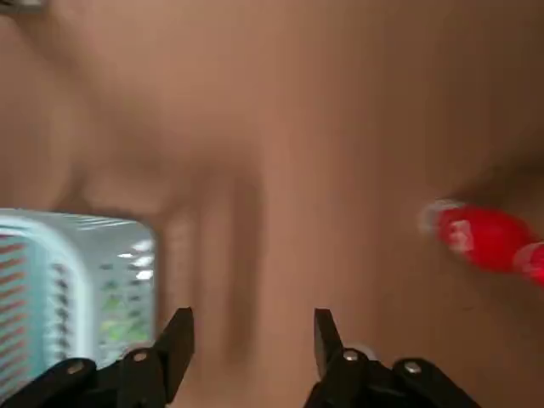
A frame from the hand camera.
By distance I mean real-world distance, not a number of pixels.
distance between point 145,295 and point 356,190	29 centimeters
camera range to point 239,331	44 centimeters
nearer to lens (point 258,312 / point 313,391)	point 313,391
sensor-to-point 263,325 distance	43 centimeters
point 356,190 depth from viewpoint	40 centimeters
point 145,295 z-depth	40 centimeters
